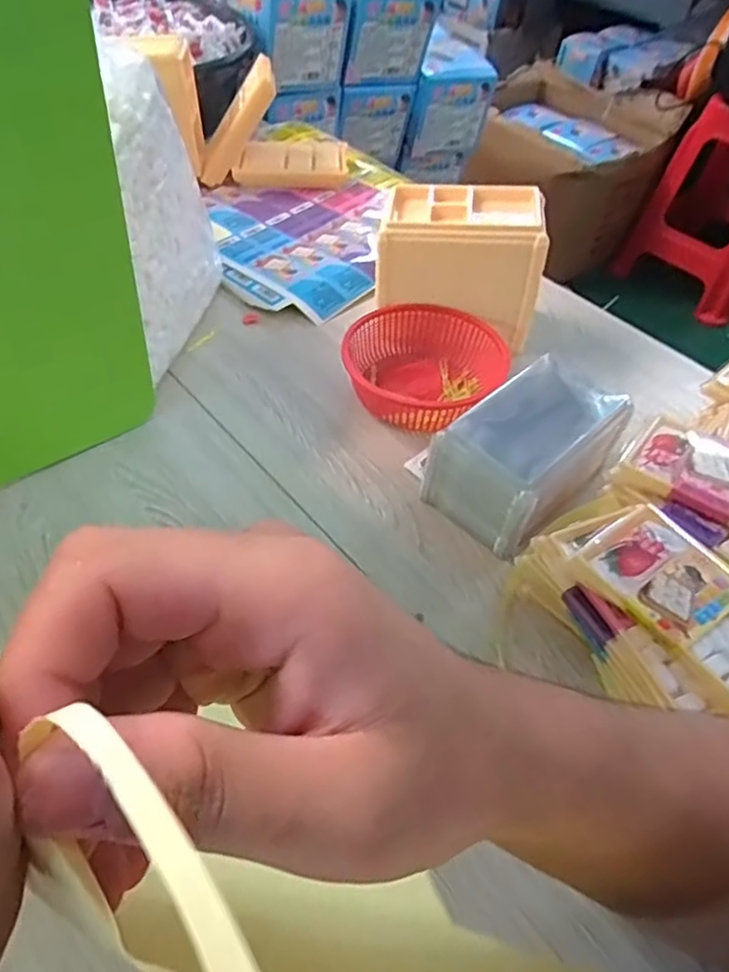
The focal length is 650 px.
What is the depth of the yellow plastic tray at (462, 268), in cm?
58.8
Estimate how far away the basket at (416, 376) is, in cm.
54.9
